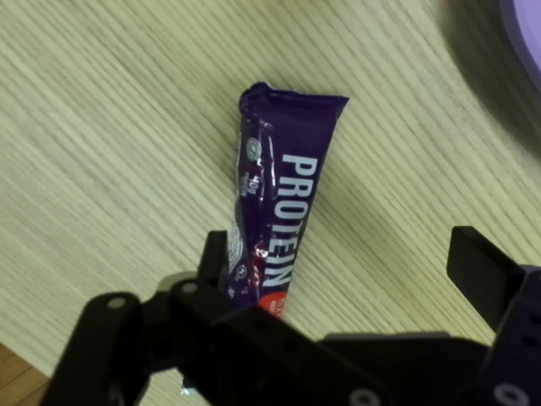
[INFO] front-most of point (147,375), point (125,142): point (147,375)
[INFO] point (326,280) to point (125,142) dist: 11.8 cm
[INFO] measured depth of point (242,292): 18.3 cm
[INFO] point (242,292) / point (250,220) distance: 3.4 cm
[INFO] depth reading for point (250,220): 17.3 cm
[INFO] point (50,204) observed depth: 19.1 cm
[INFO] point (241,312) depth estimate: 9.8 cm
